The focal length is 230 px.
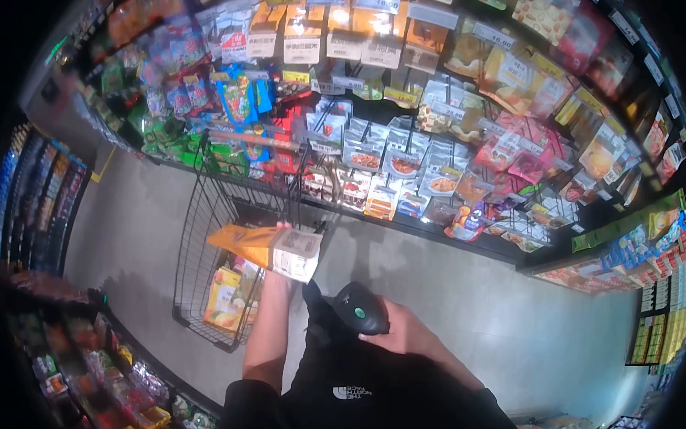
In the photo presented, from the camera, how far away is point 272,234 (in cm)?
47.2

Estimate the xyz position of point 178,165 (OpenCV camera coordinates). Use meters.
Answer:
(-1.357, -0.425, 1.539)

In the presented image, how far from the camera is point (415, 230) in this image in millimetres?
1380

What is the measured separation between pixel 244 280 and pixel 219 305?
157 millimetres

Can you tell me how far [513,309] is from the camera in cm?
114.0

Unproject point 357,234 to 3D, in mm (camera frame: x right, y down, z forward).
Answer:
(88, 126, 1438)

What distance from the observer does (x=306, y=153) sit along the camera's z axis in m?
0.679

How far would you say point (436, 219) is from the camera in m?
1.263

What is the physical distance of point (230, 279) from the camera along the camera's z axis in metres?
0.854

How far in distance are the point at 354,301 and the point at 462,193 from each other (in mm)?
865

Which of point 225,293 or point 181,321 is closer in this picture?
point 181,321

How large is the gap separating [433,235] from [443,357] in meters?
1.133

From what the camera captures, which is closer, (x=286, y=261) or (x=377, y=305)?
(x=377, y=305)

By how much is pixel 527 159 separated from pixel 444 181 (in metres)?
0.393

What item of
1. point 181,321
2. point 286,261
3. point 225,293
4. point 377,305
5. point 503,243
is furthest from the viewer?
point 503,243

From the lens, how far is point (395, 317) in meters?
0.336

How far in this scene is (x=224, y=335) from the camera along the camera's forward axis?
73.5cm

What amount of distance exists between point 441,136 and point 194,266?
46.01 inches

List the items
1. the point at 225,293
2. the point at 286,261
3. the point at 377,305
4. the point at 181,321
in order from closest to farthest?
the point at 377,305 < the point at 286,261 < the point at 181,321 < the point at 225,293

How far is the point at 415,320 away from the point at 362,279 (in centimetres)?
102.0

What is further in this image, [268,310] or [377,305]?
[268,310]

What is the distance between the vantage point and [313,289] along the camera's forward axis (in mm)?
1317

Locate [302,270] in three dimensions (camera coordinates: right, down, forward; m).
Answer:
(-0.078, 0.107, 0.433)
